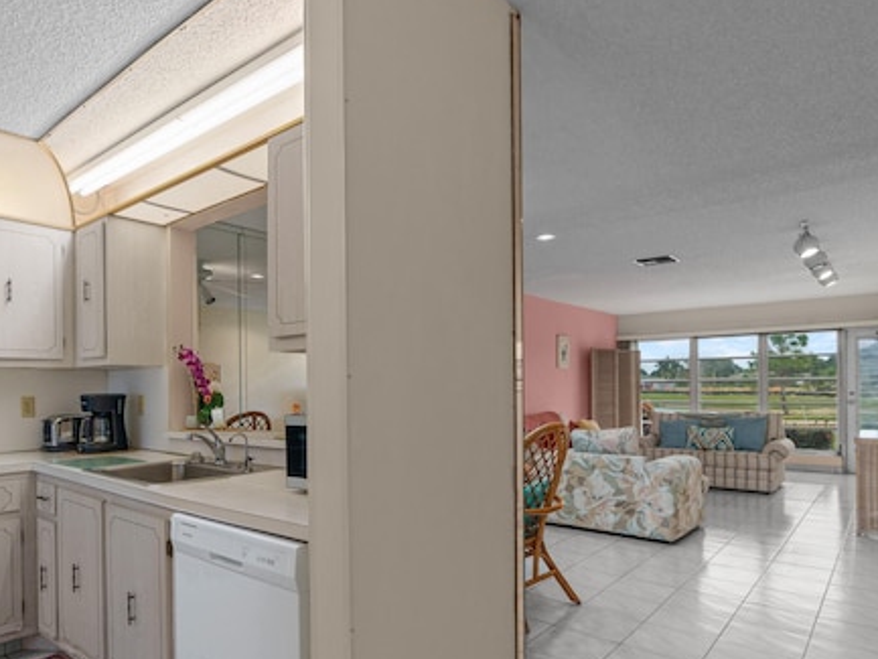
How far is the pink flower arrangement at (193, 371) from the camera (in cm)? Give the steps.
Endpoints: (180, 344), (211, 402)
Actual size ≈ 31.9 cm
Size in pixels = √((211 − 180)² + (402 − 344)²) = 66 px
Focal length ≈ 600 px
Depth = focal length × actual size ÷ size in pixels = 600 × 31.9 ÷ 66 = 290.0 cm
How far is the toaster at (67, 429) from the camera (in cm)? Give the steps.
Endpoints: (42, 430), (83, 430)
Actual size ≈ 22.0 cm
Size in pixels = 83 − 42 = 41 px
Depth = focal length × actual size ÷ size in pixels = 600 × 22.0 ÷ 41 = 322.0 cm
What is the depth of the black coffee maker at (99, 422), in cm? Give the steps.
Endpoints: (103, 392), (103, 452)
Actual size ≈ 32.4 cm
Size in pixels = 452 − 392 = 60 px
Depth = focal length × actual size ÷ size in pixels = 600 × 32.4 ÷ 60 = 324.0 cm
